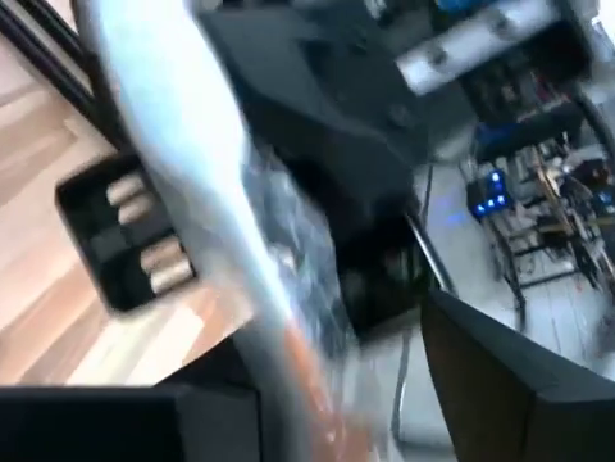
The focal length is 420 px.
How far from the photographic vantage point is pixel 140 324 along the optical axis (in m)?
0.52

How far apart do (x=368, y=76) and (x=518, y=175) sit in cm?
561.8

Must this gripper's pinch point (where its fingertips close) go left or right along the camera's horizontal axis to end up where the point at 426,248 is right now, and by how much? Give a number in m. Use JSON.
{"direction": "right", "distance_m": 0.029}

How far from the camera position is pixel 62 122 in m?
0.53

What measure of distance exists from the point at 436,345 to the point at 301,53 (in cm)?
7.5

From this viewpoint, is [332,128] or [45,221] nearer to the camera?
[332,128]

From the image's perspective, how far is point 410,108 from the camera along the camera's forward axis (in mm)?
123

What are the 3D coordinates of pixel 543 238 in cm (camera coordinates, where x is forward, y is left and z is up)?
(483.0, -283.2, -8.5)

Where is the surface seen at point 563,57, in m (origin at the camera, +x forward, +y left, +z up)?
(0.130, -0.082, 0.056)

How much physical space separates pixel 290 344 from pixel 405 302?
8.9 cm

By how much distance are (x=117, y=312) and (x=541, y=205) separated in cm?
555.6

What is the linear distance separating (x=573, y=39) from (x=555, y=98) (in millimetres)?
19

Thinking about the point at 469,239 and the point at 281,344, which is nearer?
the point at 281,344

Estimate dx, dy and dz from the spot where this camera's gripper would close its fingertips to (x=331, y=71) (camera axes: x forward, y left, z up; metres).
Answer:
(0.007, 0.009, 0.064)

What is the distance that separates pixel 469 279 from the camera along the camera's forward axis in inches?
158.94

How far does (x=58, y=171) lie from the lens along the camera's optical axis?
50.7 centimetres

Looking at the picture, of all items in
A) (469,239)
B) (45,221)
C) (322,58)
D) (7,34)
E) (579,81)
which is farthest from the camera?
(469,239)

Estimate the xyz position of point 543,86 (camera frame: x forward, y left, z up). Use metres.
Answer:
(0.136, -0.080, 0.049)

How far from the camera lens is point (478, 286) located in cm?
416.3

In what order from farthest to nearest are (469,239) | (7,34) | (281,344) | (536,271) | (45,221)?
(536,271)
(469,239)
(7,34)
(45,221)
(281,344)

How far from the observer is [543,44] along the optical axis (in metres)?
0.13

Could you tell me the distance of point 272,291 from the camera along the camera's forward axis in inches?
2.79

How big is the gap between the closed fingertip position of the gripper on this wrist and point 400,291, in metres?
0.05

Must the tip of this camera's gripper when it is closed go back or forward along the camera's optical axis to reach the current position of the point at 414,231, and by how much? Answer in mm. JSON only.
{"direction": "forward", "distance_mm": 47}

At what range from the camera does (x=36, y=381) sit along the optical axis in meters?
0.41

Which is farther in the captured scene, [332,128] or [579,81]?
[579,81]

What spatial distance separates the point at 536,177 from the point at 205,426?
18.897ft
